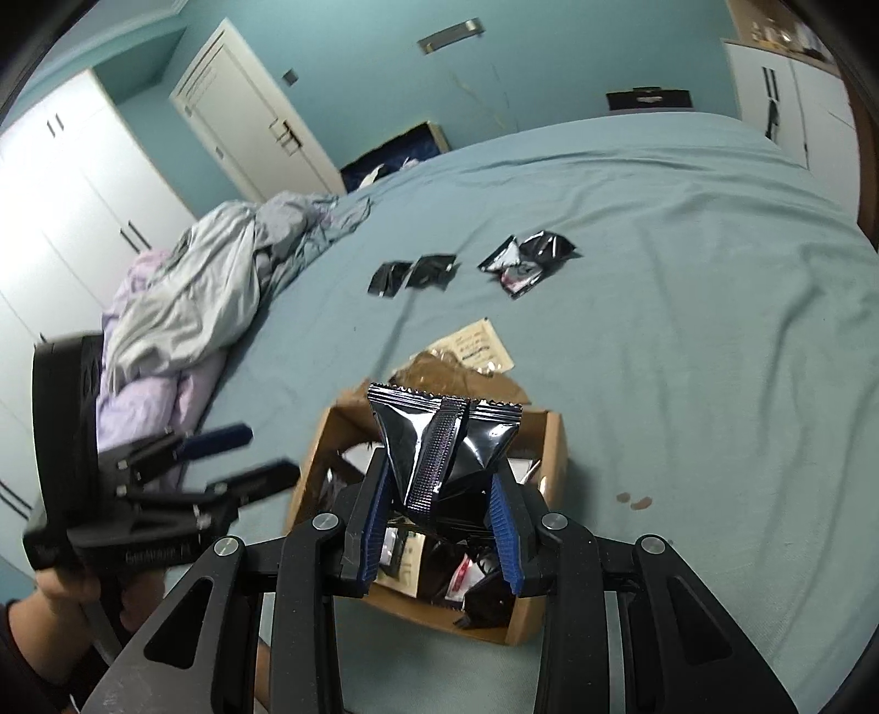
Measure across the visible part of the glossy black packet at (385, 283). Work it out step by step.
Actual size ≈ 5.7 cm
Edge pixels: (380, 296), (396, 261)
Size in the image = √((396 - 380)² + (296 - 261)²) = 38 px
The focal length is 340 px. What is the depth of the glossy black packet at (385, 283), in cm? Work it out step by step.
Depth = focal length × actual size / size in the image = 340 × 5.7 / 38 = 51.0 cm
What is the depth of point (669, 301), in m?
0.262
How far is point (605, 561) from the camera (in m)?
0.063
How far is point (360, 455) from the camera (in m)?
0.262
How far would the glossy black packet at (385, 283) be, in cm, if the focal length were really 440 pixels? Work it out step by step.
Depth = focal length × actual size / size in the image = 440 × 5.7 / 38 = 66.0 cm
